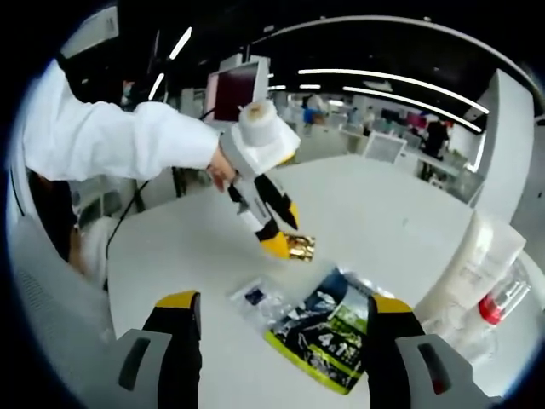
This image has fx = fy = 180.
Question: How far is the pouch located at 328,332 from the sachet located at 301,248? Tell me briefly.
Answer: About 13.2 centimeters apart.

Question: Tell me: the pouch located at 328,332 or point 340,138, which is nearer the camera? Tell me briefly.
Answer: The pouch located at 328,332, it seems.

Question: Which object has the greater depth, the sachet located at 301,248 or point 302,216? Tell me briefly.
Answer: The more distant is point 302,216.

Question: How far off is point 249,276 from whoever took this picture? Tell me briefly.
Answer: It's 24.1 centimeters away.

Question: closer to camera: point 150,234 or point 253,313? Tell me briefly.
Answer: Point 253,313, I think.

Question: Taking depth into account, what's the distance between point 150,234 and point 340,138? Tell me briefly.
Answer: Just about 254.5 centimeters.

Question: Tell which is farther away: point 313,168 or point 185,275. Tell me briefly.
Answer: That's point 313,168.

